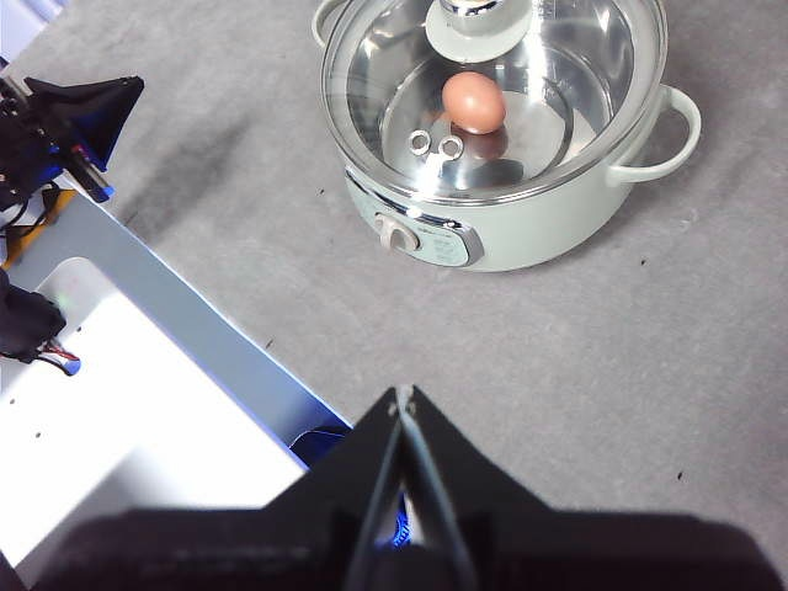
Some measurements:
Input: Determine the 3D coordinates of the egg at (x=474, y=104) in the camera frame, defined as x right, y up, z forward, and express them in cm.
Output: (5.6, 15.0, 43.8)
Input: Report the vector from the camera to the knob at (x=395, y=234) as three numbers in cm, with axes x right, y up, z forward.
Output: (-0.6, 4.4, 40.8)
